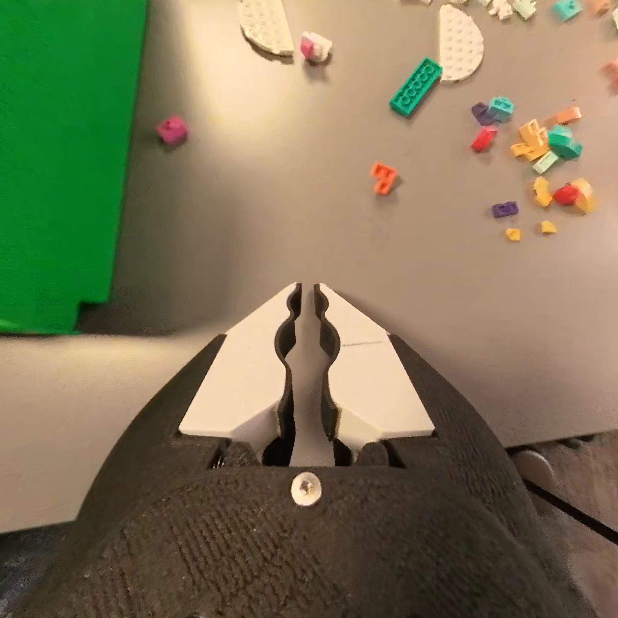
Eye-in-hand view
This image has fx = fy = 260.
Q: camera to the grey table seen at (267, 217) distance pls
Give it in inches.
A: Around 6.7 in.
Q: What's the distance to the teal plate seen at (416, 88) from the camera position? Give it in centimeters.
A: Looks like 18.4 cm.
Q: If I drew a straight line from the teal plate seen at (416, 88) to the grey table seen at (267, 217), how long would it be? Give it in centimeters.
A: It comes to 14.3 cm.
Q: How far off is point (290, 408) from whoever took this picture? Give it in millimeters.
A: The camera is 150 mm from point (290, 408).
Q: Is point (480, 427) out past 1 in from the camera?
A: yep
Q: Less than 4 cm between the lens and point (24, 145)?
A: nope
